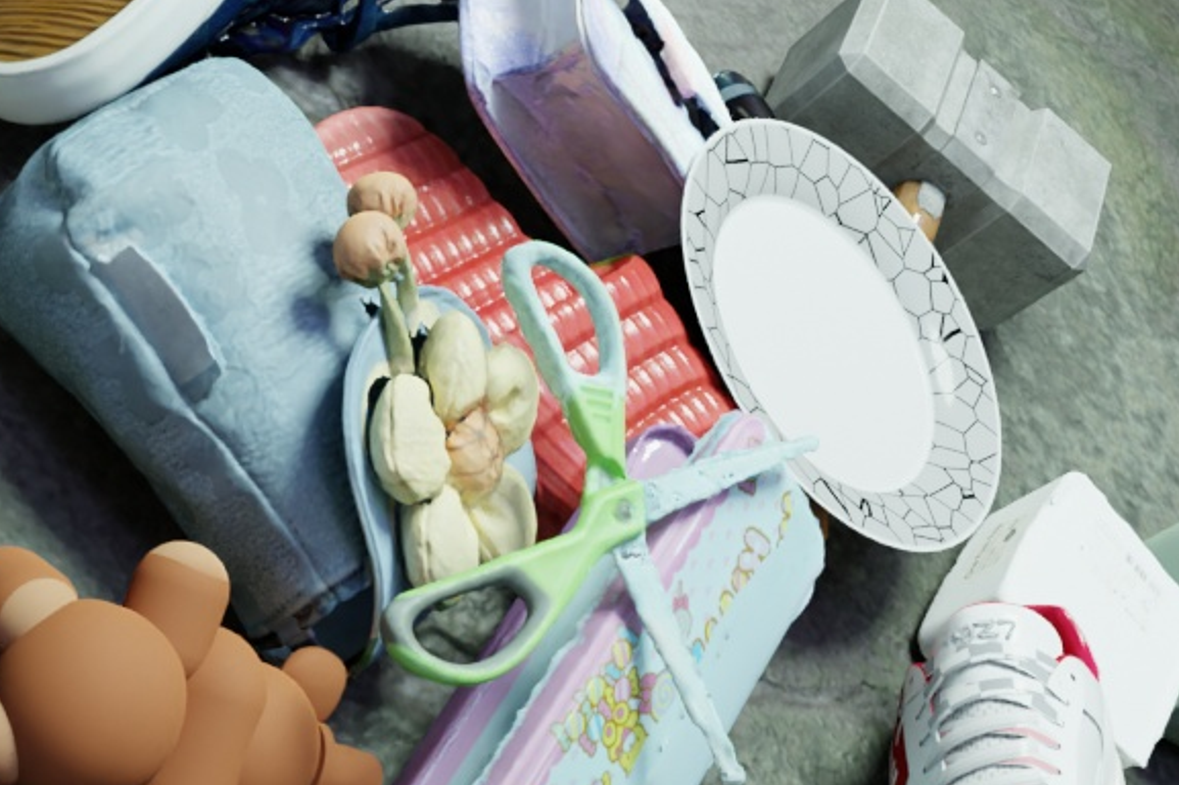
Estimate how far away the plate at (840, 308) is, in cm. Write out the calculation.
Opposite edges: (710, 137), (973, 532)
Physical size ≈ 19.1 cm
Size in pixels = √((973 - 710)² + (532 - 137)²) = 475 px
Focal length ≈ 1870 px
Distance from the camera = focal length × physical size / size in pixels = 1870 × 19.1 / 475 = 75.2 cm
